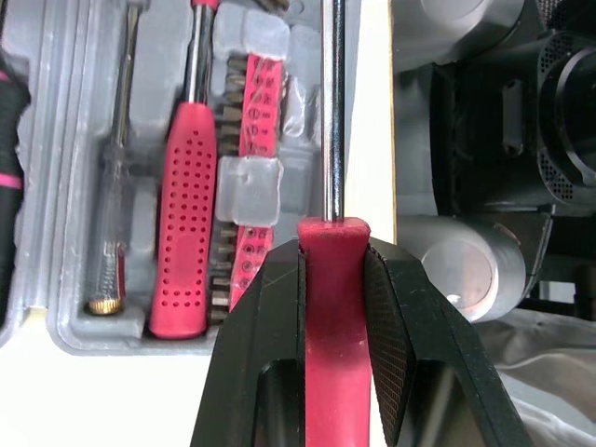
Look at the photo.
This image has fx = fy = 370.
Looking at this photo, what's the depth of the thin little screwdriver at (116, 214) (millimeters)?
Close to 152 mm.
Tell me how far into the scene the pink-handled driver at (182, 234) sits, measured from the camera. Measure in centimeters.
15.5 cm from the camera.
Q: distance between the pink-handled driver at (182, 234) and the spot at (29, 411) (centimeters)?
Best guess: 9.6 cm.
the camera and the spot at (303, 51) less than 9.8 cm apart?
no
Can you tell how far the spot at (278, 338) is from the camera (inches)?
2.4 in from the camera.
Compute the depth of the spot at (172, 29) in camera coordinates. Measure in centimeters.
I'd estimate 15.6 cm.
